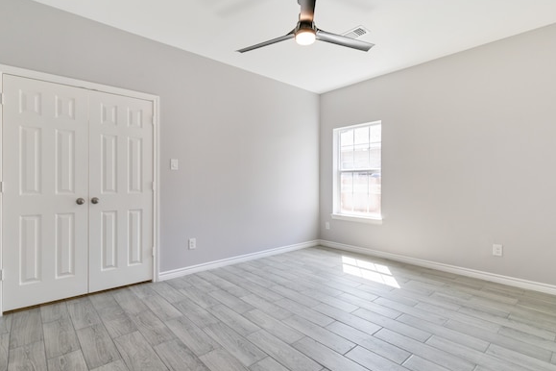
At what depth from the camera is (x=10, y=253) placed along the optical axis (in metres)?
2.35

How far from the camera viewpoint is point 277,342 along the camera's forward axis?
2.00 meters

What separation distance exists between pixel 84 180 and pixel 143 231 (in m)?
0.78

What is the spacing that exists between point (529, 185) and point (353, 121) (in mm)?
2338

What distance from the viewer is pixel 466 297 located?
109 inches

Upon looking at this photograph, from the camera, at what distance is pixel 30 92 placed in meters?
2.40

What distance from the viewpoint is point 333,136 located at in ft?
15.8

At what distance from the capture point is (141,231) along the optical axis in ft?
10.0

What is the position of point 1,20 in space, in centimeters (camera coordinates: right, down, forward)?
(-233, -139, 227)

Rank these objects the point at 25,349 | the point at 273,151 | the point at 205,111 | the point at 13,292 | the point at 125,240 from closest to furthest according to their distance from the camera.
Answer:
the point at 25,349 → the point at 13,292 → the point at 125,240 → the point at 205,111 → the point at 273,151

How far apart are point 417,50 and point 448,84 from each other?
601 millimetres

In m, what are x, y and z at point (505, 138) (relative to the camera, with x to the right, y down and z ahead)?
(2.51, -0.52, 3.08)

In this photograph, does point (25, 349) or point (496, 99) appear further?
point (496, 99)

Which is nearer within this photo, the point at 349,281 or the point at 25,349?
the point at 25,349

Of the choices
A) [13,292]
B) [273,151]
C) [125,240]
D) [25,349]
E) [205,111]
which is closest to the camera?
[25,349]

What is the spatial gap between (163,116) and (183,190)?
90cm

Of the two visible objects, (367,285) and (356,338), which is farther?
(367,285)

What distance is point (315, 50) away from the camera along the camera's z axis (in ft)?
10.9

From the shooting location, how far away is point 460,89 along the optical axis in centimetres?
338

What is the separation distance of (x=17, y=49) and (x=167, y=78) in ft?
4.22

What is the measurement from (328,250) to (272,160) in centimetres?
176

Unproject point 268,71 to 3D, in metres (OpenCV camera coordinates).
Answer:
(-0.14, -1.65, 3.97)

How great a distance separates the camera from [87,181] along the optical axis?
2.70 metres
